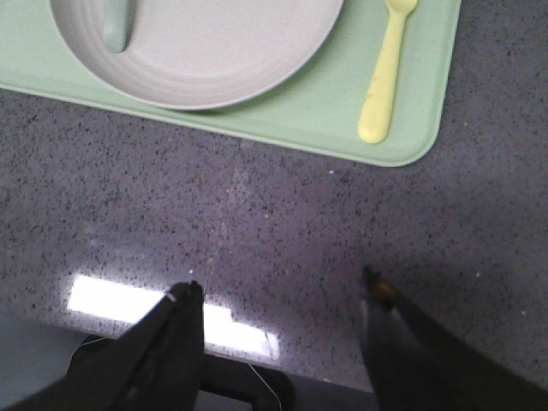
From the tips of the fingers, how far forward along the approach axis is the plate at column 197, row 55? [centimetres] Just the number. 25.6
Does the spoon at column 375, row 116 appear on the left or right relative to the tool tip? right
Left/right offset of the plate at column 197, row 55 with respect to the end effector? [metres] 0.064 to the left
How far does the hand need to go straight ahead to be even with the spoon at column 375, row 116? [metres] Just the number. 0.214
